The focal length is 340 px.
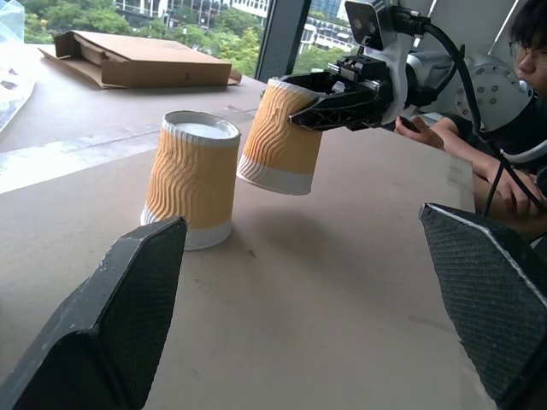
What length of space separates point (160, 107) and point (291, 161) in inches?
11.60

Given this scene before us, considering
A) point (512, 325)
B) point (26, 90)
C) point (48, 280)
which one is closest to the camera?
point (512, 325)

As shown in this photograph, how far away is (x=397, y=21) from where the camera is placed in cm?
26.5

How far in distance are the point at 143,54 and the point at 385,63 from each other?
428mm

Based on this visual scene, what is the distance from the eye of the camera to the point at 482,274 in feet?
0.230

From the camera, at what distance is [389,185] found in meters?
0.449

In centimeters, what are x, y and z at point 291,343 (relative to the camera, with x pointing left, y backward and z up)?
(-1.0, -19.5, -7.9)

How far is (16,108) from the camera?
1.199 ft

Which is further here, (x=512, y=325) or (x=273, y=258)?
(x=273, y=258)

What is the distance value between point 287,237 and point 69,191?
0.177 m

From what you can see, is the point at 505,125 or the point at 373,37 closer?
the point at 373,37

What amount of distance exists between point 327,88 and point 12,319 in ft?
0.929

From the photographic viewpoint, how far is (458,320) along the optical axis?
79 mm

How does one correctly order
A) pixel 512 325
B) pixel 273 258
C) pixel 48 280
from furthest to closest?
1. pixel 273 258
2. pixel 48 280
3. pixel 512 325

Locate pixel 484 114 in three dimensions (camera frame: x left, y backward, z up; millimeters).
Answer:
(-209, -335, 93)

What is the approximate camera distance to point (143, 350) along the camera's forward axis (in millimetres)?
69

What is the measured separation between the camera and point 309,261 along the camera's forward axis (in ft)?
0.872

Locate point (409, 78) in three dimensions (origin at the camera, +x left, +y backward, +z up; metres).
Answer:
(-0.117, -0.292, 0.112)

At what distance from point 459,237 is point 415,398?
0.146 meters

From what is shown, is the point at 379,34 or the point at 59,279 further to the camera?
the point at 379,34

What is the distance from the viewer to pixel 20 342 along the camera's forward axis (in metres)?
0.154

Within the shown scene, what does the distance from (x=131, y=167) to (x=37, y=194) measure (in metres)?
0.087

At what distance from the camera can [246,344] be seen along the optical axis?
7.32 inches
